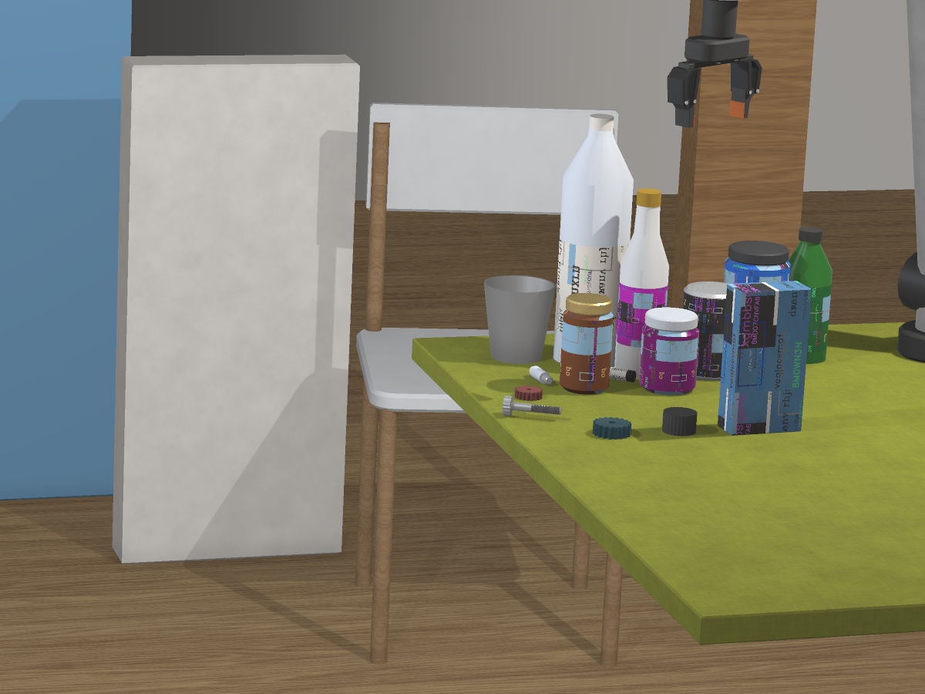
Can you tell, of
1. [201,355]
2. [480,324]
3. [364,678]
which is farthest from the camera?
[480,324]

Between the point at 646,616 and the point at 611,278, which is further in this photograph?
the point at 646,616

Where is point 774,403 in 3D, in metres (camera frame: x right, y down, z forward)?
(0.366, 0.067, 4.034)

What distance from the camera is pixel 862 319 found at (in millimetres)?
7935

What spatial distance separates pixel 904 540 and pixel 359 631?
2189mm

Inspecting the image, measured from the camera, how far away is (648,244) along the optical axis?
13.827 feet

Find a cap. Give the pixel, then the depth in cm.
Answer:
(679, 421), 401.0 cm

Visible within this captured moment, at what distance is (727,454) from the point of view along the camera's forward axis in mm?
3951

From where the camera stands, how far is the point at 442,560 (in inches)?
241.28

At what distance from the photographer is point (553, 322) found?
306.26 inches

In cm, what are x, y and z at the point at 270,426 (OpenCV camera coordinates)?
(-33.6, 13.9, 603.2)

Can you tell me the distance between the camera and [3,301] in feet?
20.47

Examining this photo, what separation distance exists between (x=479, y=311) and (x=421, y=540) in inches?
65.96

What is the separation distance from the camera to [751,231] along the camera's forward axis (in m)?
6.64

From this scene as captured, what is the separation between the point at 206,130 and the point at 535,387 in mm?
1833

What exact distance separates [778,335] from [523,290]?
441mm

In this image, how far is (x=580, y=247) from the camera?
4250mm

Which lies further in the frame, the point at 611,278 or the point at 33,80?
the point at 33,80
